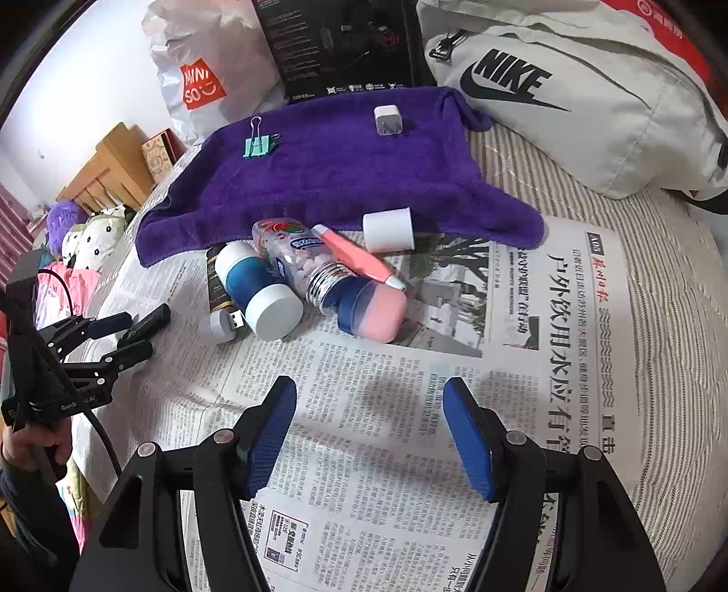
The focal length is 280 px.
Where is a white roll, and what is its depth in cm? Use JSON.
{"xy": [387, 231], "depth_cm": 17.3}
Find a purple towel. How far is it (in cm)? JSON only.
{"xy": [330, 171], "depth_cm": 24.4}
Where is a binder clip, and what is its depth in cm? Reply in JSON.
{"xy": [259, 145], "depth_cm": 28.1}
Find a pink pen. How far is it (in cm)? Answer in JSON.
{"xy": [350, 253], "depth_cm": 18.6}
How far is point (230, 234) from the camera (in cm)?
22.2
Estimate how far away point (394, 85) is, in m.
0.310
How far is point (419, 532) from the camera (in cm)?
11.0
